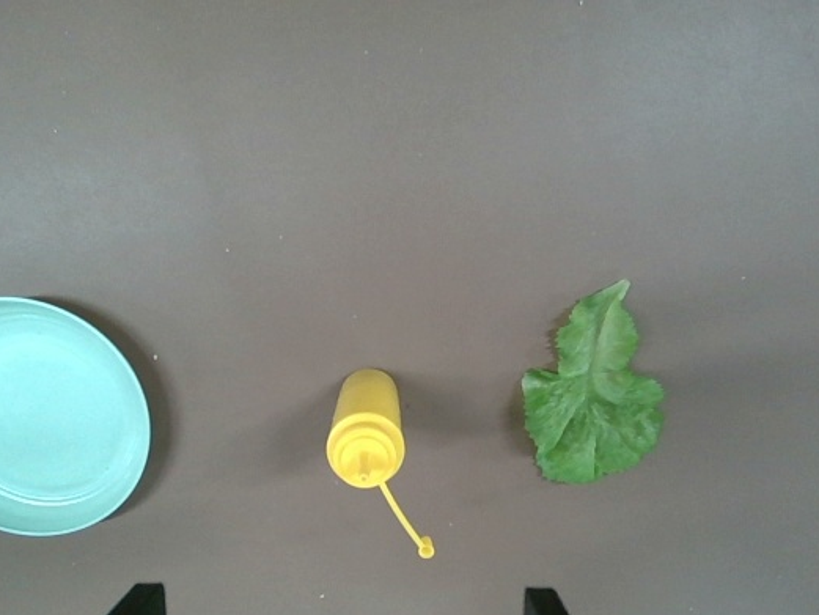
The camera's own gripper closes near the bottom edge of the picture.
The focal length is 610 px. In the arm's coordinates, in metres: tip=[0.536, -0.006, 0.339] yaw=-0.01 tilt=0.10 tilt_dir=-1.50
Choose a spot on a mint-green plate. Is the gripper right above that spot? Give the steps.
Mint-green plate: pixel (21, 412)
Where the gripper would land: (369, 365)
Error right in the picture ≈ -0.288 m
Error up in the picture ≈ -0.035 m
Picture right, in the arm's axes = (cos(yaw), sin(yaw)) = (cos(-0.01), sin(-0.01)) = (1.000, -0.010)
Picture up, in the arm's axes = (-sin(yaw), cos(yaw)) = (0.010, 1.000)
Move = error right × picture right + error up × picture up = -0.288 × (1.000, -0.010) + (-0.035) × (0.010, 1.000) = (-0.288, -0.032) m
Target = tip + move = (0.536, -0.006) + (-0.288, -0.032) = (0.248, -0.038) m
Distance to move = √((-0.288)² + (-0.032)²) = 0.290 m
Lined up (within 0.02 m)? 0.290 ≥ 0.02, so no
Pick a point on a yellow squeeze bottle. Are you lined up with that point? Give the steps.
Yellow squeeze bottle: pixel (367, 439)
Where the gripper would land: (369, 365)
Error right in the picture ≈ 0.000 m
Error up in the picture ≈ -0.016 m
Picture right, in the arm's axes = (cos(yaw), sin(yaw)) = (cos(-0.01), sin(-0.01)) = (1.000, -0.010)
Picture up, in the arm's axes = (-sin(yaw), cos(yaw)) = (0.010, 1.000)
Move = error right × picture right + error up × picture up = 0.000 × (1.000, -0.010) + (-0.016) × (0.010, 1.000) = (0.000, -0.016) m
Target = tip + move = (0.536, -0.006) + (0.000, -0.016) = (0.536, -0.022) m
Distance to move = √(0.000² + (-0.016)²) = 0.016 m
Lined up (within 0.02 m)? 0.016 < 0.02, so yes
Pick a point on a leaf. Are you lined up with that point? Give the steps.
Leaf: pixel (594, 417)
Where the gripper would land: (369, 365)
Error right in the picture ≈ 0.184 m
Error up in the picture ≈ -0.046 m
Picture right, in the arm's axes = (cos(yaw), sin(yaw)) = (cos(-0.01), sin(-0.01)) = (1.000, -0.010)
Picture up, in the arm's axes = (-sin(yaw), cos(yaw)) = (0.010, 1.000)
Move = error right × picture right + error up × picture up = 0.184 × (1.000, -0.010) + (-0.046) × (0.010, 1.000) = (0.184, -0.048) m
Target = tip + move = (0.536, -0.006) + (0.184, -0.048) = (0.720, -0.054) m
Distance to move = √(0.184² + (-0.048)²) = 0.190 m
Lined up (within 0.02 m)? 0.190 ≥ 0.02, so no
